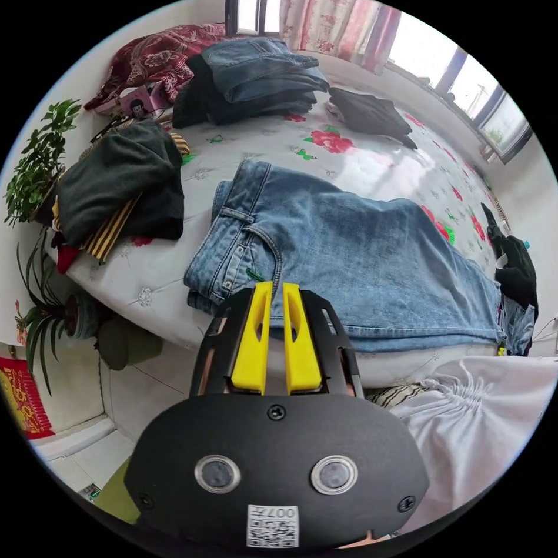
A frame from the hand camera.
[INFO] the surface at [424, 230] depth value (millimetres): 264
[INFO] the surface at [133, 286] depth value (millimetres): 231
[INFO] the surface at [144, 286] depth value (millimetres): 232
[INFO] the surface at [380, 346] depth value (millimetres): 216
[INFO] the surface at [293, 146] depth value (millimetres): 344
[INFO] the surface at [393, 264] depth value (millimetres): 253
